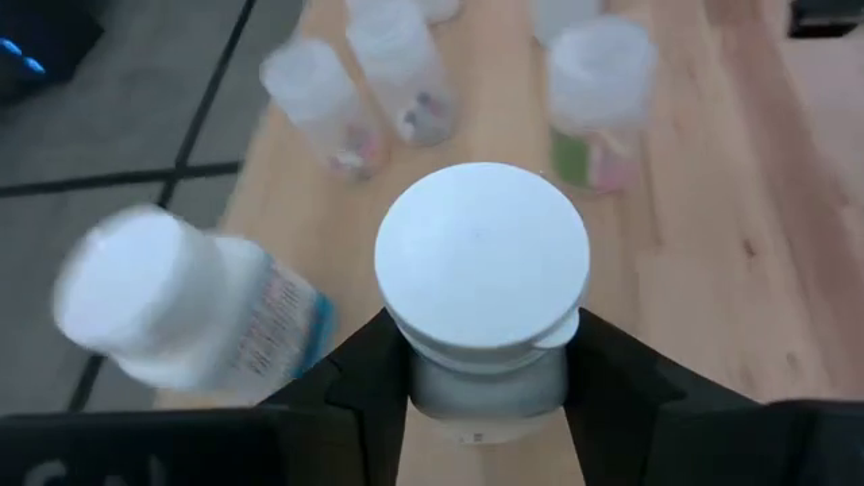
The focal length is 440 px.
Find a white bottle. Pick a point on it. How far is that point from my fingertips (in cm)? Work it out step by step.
Where the fingertips would meet: pixel (476, 324), depth ≈ 11.0 cm
White bottle: pixel (392, 41), depth ≈ 18.0 cm
Ahead = object depth − fingertip depth = 18.0 − 11.0 = 7.0 cm
Right of the fingertips ≈ -2.8 cm
Down from the fingertips ≈ -10.5 cm
Distance = √(ahead² + right² + down²) = √(7.0² + (-2.8)² + (-10.5)²) = 12.9 cm
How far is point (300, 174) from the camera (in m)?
0.230
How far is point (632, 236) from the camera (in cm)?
31.9
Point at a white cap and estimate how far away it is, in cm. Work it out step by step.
Location: (481, 243)
Edges: (385, 300), (583, 228)
Size in the image = √((583 − 385)² + (300 − 228)²) = 211 px
Real size ≈ 3.6 cm
Depth = focal length × real size ÷ size in the image = 440 × 3.6 ÷ 211 = 7.5 cm
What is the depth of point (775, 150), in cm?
31.9
